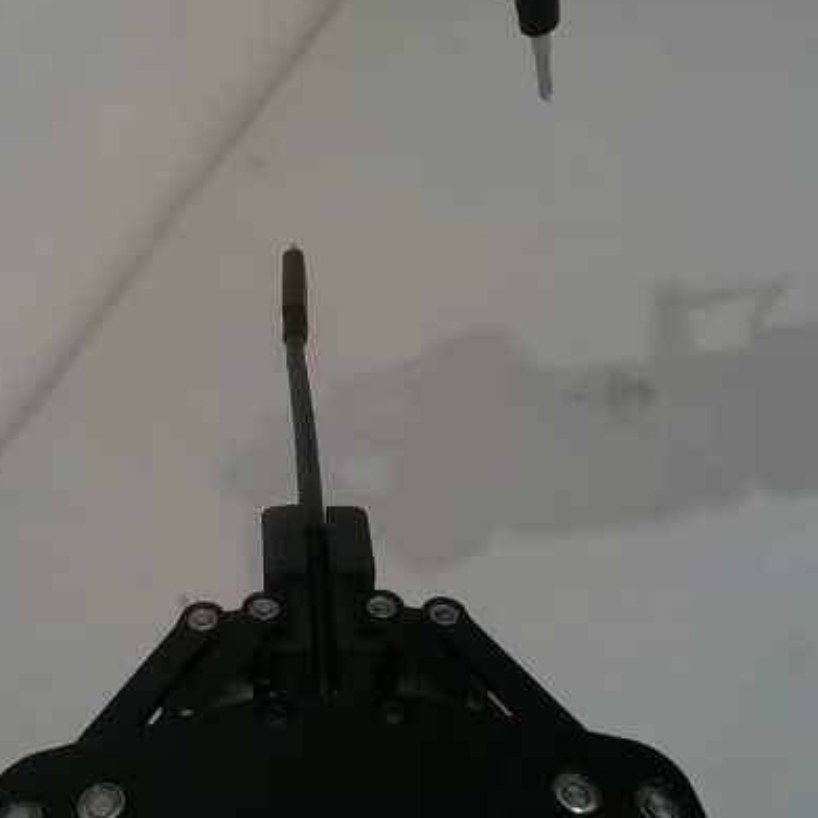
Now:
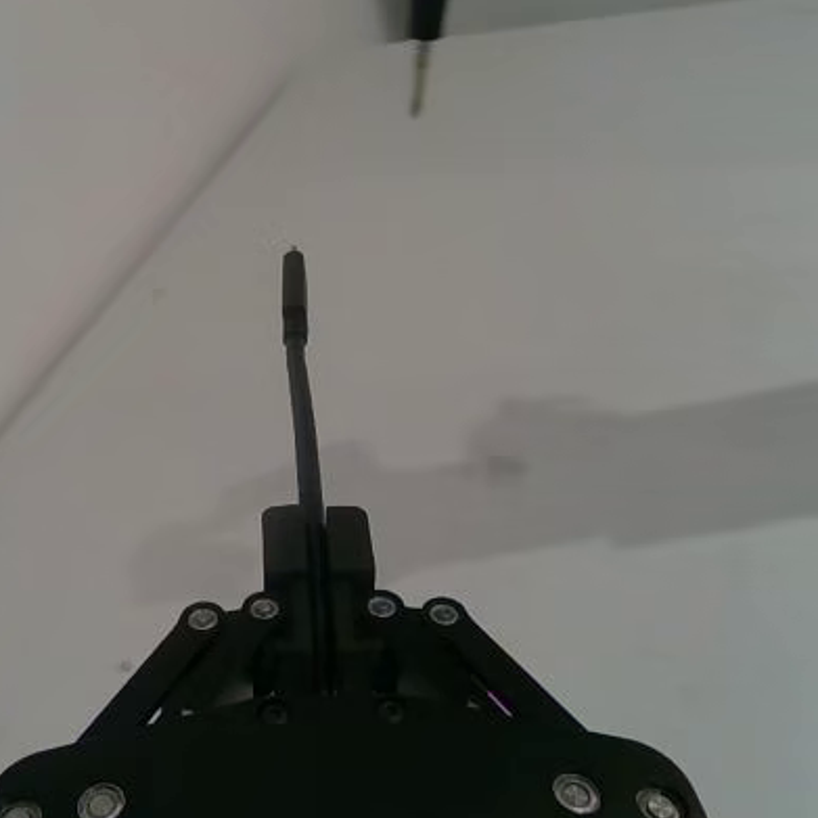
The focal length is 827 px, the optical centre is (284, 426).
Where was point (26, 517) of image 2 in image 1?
[103, 432]
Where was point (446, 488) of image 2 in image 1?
[558, 414]
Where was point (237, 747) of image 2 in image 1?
on the gripper
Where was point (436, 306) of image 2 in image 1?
[569, 175]
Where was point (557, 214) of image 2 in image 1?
[742, 41]
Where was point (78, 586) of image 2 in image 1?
[147, 512]
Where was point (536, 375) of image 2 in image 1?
[690, 264]
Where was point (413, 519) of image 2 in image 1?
[512, 454]
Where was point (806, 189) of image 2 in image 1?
out of view
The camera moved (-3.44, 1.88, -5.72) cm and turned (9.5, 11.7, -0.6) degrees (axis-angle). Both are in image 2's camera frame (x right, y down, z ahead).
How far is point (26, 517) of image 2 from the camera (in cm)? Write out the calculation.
Match in image 1: (103, 432)
Lens distortion: small
Corrected for the turn = (103, 432) rotated by (-9.5, -11.7, 0.6) degrees = (-91, 573)
Shift in x = -91 - 26 = -117 px
Pixels from centre = -91 - 284 = -375 px
Depth = (focal length · move right - pixels from centre · move ahead) / shift = (827 · (-3.44) - (-375) · (-5.72)) / (-117) = (-2844.88 - 2145) / (-117) = -4989.88 / (-117) = 42.6 cm
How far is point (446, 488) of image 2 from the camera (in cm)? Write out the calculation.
Match in image 1: (558, 414)
Lens distortion: small
Corrected for the turn = (558, 414) rotated by (-9.5, -11.7, 0.6) degrees = (381, 552)
Shift in x = 381 - 446 = -65 px
Pixels from centre = 381 - 284 = 97 px
Depth = (focal length · move right - pixels from centre · move ahead) / shift = (827 · (-3.44) - 97 · (-5.72)) / (-65) = (-2844.88 - (-554.84)) / (-65) = -2290.04 / (-65) = 35.2 cm
